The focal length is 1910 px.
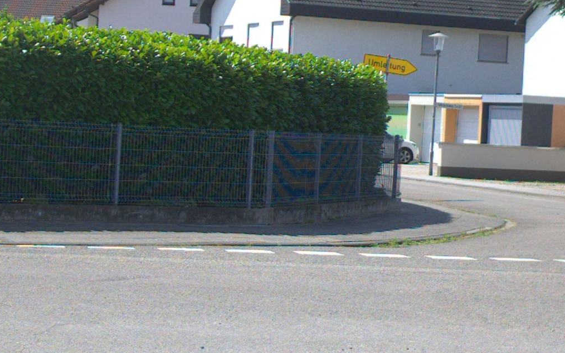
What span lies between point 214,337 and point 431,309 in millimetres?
2693

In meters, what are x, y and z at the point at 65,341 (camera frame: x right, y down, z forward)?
(-1.35, 1.02, 11.90)

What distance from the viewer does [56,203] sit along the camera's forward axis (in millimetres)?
24002

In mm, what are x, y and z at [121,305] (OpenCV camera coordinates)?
(-1171, 928, 13870)

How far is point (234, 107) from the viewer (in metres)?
25.9

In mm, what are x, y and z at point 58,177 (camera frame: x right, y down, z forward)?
(-2846, 12, 24251)

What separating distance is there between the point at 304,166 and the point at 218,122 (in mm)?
2281

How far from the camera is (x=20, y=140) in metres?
23.8

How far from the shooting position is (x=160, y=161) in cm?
2524

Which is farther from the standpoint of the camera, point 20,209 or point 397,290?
point 20,209

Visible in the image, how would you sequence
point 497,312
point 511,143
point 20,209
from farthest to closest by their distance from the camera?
point 511,143
point 20,209
point 497,312

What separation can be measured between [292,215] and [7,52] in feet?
16.2

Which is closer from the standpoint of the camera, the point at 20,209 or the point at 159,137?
the point at 20,209

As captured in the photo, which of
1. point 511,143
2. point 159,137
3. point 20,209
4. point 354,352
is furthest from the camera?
point 511,143

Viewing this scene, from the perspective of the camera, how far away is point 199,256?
1926 centimetres

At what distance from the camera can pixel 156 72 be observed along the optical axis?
2503cm

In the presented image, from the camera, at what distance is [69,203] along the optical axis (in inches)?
950

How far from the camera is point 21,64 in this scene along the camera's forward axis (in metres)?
23.7

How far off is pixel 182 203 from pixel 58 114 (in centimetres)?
216

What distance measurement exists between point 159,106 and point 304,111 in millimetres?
3121

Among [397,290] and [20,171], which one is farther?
[20,171]

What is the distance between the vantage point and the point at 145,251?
1967 centimetres

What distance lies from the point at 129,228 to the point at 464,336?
34.3ft
